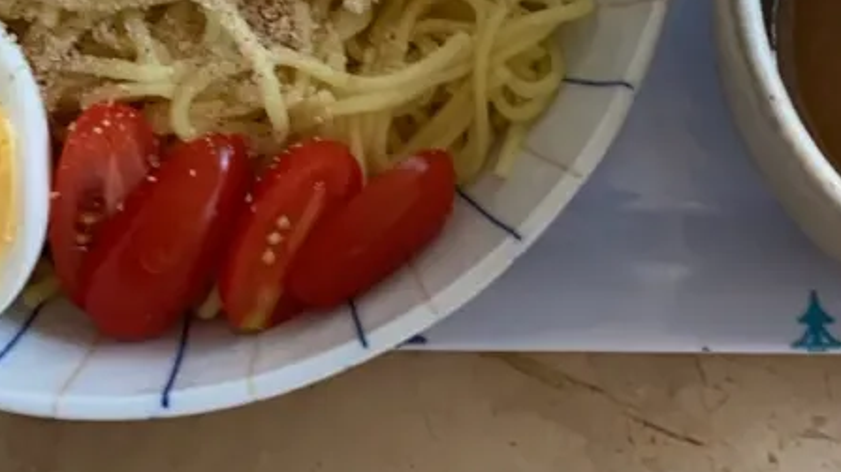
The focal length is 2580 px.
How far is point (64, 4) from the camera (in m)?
0.419
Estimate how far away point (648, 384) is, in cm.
43.5
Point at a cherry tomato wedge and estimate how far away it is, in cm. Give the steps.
Location: (168, 237)
Endpoints: (106, 337), (234, 136)
Size in pixels = √((234 - 106)² + (337 - 136)²) = 238 px
True size ≈ 3.7 cm
Depth = focal length · true size / size in pixels = 2580 · 3.7 / 238 = 40.1 cm
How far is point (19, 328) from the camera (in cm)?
40.5
